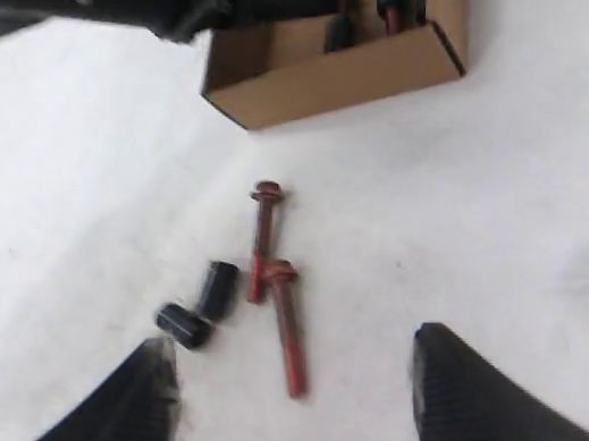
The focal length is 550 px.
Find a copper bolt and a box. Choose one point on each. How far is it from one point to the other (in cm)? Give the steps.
Copper bolt: at (279, 274), depth: about 32.8 cm
Box: at (275, 93), depth: about 35.6 cm
Offset across the image: about 11.3 cm
Depth offset = 35.6 - 32.8 = 2.8 cm
Distance = sqrt(offset across the image^2 + depth offset^2) = sqrt(11.3^2 + 2.8^2) = 11.6 cm
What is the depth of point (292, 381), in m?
0.29
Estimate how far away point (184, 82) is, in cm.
49.9
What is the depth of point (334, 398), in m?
0.28
